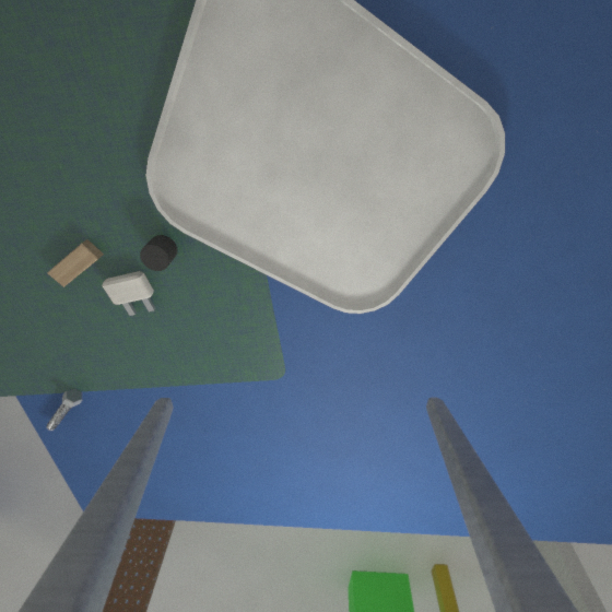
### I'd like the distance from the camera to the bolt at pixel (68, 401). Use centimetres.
43.4 cm

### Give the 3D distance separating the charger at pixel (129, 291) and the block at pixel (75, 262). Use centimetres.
5.3 cm

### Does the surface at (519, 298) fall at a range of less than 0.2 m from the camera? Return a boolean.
false

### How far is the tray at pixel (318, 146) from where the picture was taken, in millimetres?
282 mm

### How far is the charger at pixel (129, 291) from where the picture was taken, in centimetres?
35.0 cm

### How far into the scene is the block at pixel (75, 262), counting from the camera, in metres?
0.337 m

